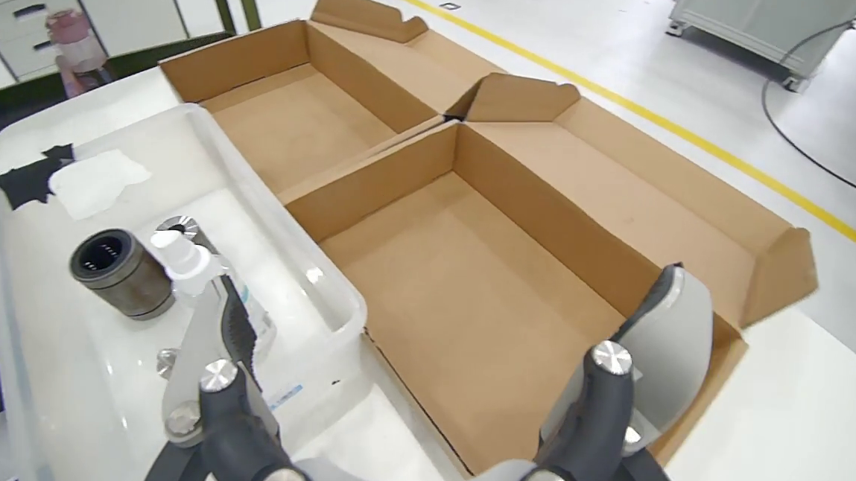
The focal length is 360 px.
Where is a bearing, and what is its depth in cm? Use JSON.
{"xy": [118, 272], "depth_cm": 26.6}
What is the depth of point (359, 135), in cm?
46.9
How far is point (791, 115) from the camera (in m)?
1.799
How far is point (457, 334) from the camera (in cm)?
31.6
